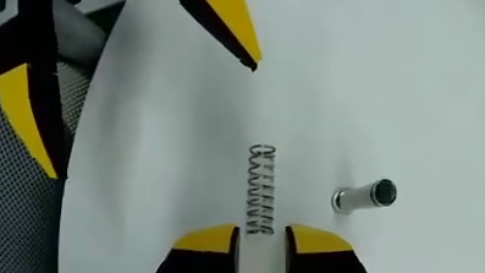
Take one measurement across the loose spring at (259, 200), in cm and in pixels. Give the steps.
Physical size ≈ 5.5 cm
Edges: (259, 234), (260, 144)
Apparent size = √((260 - 259)² + (234 - 144)²) = 90 px
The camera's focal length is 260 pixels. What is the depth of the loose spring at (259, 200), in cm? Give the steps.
Depth = focal length · physical size / apparent size = 260 · 5.5 / 90 = 15.9 cm
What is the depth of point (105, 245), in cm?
13.7
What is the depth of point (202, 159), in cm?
15.9
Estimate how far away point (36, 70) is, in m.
0.071
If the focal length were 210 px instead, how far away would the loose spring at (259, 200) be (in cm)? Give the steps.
Depth = focal length · physical size / apparent size = 210 · 5.5 / 90 = 12.8 cm
